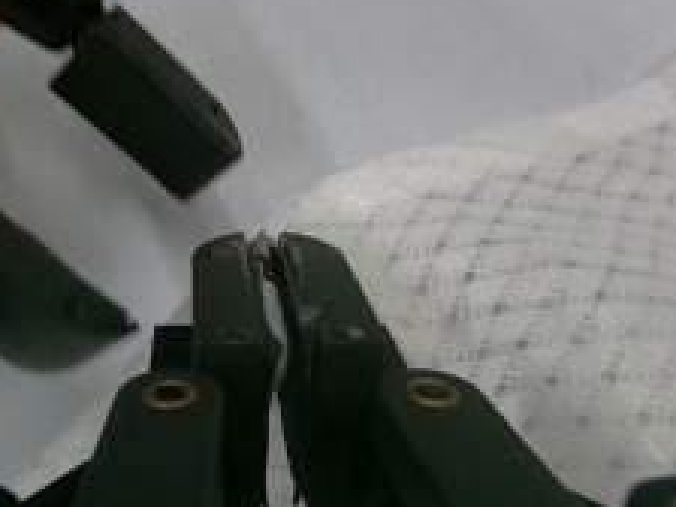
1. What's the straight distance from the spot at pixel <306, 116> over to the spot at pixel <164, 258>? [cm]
Roughly 5.5 cm in a straight line.
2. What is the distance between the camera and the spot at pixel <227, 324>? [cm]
It's about 7.7 cm away.
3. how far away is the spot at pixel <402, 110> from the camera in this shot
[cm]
The spot at pixel <402, 110> sits about 17.7 cm away.
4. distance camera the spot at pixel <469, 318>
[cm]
13.7 cm from the camera.
